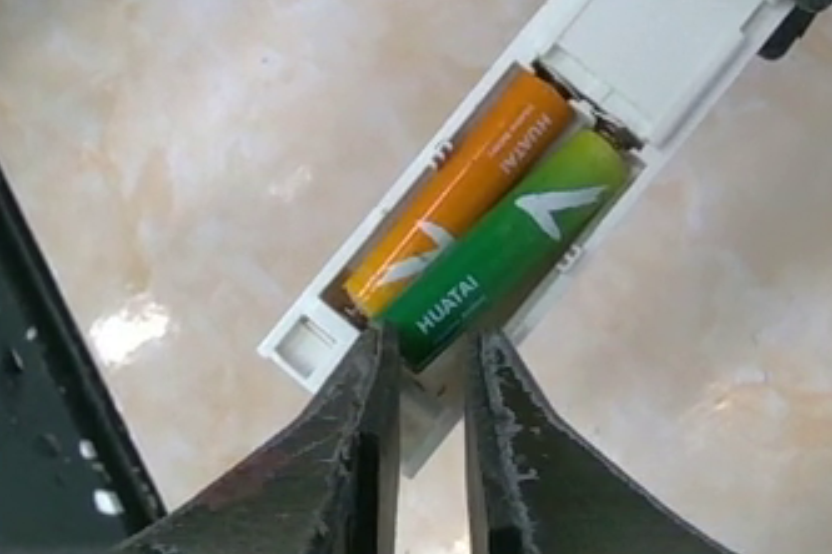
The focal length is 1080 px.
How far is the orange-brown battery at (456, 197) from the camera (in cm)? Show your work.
Physical span ≈ 4.2 cm
Endpoints: (360, 308), (552, 88)
Span in the image = sqrt((552 - 360)^2 + (308 - 88)^2) = 292 px
Distance = focal length * physical span / span in the image = 1080 * 4.2 / 292 = 15.5 cm
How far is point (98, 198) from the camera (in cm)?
36.7
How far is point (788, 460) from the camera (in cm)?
29.2
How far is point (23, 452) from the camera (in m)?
0.347
